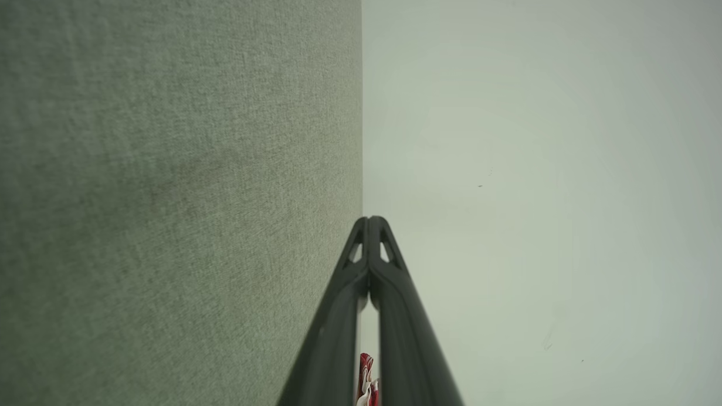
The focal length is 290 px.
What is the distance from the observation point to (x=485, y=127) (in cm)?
41.1

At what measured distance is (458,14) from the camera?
1.217 ft

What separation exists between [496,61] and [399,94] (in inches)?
5.47

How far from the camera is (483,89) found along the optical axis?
0.395 meters

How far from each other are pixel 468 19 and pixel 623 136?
264mm

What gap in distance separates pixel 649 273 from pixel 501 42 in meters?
0.440

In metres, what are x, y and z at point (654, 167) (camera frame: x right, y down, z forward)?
(0.421, -0.051, 0.386)

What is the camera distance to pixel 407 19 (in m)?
0.398

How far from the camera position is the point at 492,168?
435 mm

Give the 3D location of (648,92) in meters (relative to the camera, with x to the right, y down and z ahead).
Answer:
(0.382, -0.146, 0.351)

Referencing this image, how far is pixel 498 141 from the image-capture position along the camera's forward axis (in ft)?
1.366

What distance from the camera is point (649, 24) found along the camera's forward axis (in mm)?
330

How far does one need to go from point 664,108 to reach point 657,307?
0.340 meters

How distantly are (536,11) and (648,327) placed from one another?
560 mm

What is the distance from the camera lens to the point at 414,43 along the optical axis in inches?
15.54

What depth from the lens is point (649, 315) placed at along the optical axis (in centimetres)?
46.6

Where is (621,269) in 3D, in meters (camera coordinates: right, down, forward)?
(0.412, 0.106, 0.433)

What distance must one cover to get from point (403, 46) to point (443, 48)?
0.056 metres
